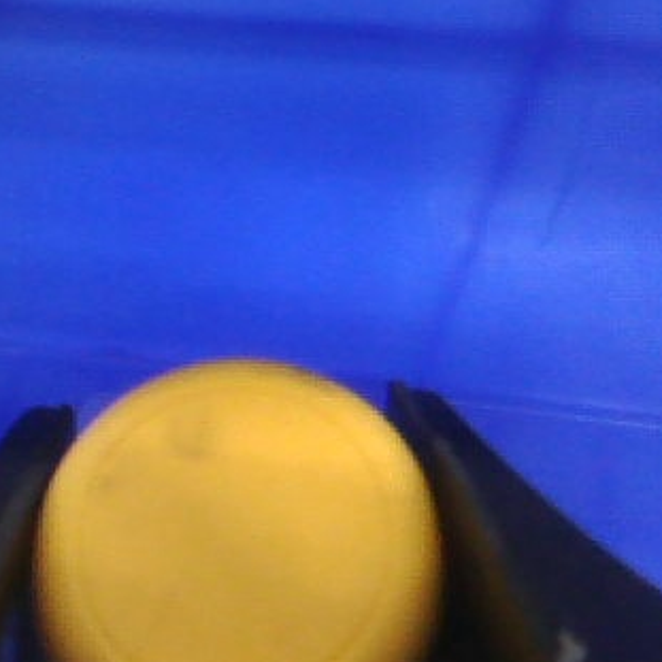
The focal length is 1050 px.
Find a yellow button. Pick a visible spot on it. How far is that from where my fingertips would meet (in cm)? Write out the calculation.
Where the fingertips would meet: at (237, 480), depth ~ 11.7 cm
Yellow button: at (241, 543), depth ~ 9.1 cm
Forward = object depth - fingertip depth = 9.1 - 11.7 = -2.6 cm
Right of the fingertips ~ 0.0 cm
Down from the fingertips ~ -0.2 cm
Straight-line distance = sqrt(forward**2 + right**2 + down**2) = sqrt((-2.6)**2 + 0.0**2 + (-0.2)**2) = 2.6 cm
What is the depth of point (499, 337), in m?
0.204
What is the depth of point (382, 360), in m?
0.222
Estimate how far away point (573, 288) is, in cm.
18.4
